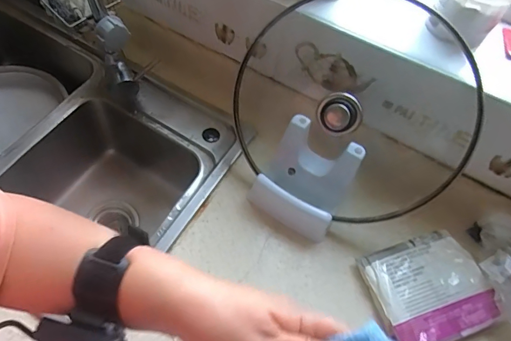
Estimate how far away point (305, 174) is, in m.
0.542
